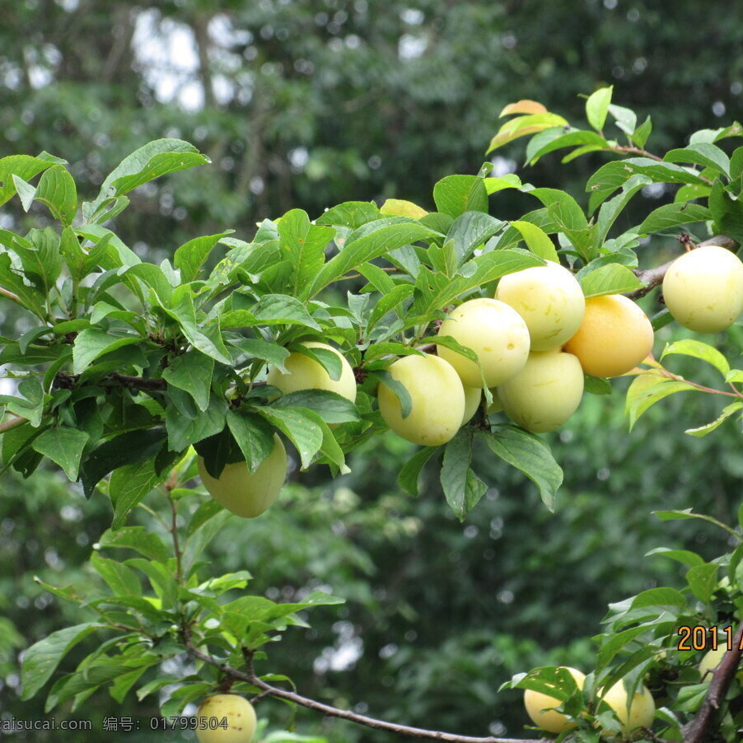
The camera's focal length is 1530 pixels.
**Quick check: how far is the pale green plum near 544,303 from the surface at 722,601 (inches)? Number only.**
10.3

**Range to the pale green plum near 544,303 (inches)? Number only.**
28.9

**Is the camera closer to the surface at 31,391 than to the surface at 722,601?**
Yes.

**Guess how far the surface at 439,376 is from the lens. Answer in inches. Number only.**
28.2

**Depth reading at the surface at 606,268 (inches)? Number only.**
29.8

